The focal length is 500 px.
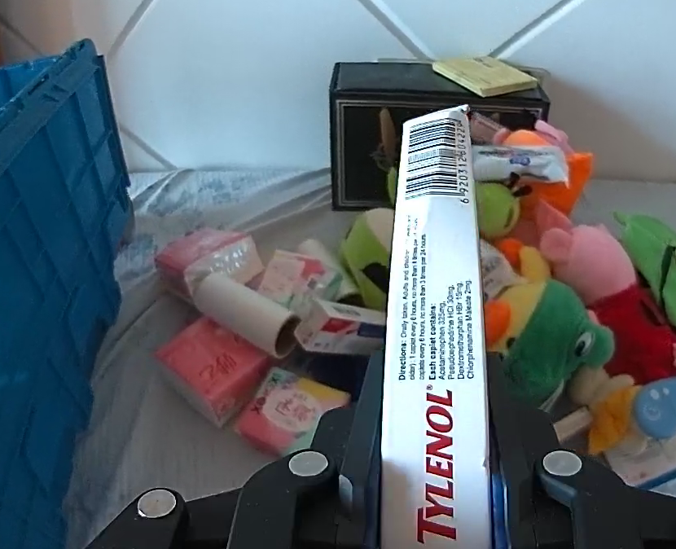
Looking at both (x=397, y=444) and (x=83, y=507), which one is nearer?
(x=397, y=444)

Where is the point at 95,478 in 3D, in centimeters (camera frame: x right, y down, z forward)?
(-24.8, 20.1, 42.9)

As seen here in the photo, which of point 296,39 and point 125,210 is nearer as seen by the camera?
point 125,210

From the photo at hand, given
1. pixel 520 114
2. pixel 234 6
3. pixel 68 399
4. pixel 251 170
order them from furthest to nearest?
pixel 251 170 > pixel 234 6 > pixel 520 114 > pixel 68 399

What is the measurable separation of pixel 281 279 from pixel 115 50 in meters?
0.49

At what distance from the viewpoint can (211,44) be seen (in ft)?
2.24

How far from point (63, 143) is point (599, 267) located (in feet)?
1.67

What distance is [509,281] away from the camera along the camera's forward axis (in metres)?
0.48

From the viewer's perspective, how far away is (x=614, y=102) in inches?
27.16

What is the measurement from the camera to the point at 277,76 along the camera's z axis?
0.71 meters

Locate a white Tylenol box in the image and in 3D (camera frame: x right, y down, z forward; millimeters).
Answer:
(438, 331), at (19, 11, 95)

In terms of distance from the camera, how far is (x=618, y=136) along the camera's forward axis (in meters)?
0.73

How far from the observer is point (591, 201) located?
721 millimetres

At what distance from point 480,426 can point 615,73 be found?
2.556 ft

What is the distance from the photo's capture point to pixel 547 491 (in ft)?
0.22

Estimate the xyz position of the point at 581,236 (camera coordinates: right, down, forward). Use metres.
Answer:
(0.244, -0.036, 0.463)

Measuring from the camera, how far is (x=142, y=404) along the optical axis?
48.9 cm

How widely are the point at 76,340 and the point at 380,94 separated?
44.3cm
